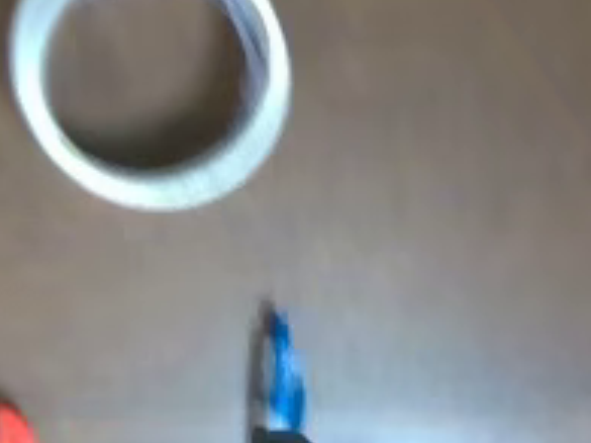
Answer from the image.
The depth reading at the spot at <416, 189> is 38.2 centimetres.
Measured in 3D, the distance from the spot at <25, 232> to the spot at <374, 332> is 13.2 centimetres.
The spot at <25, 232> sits 33.6 centimetres from the camera.
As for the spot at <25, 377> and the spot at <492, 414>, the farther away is the spot at <492, 414>.
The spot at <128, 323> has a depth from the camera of 35.0 centimetres.
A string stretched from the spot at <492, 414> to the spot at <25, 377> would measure 17.3 centimetres.
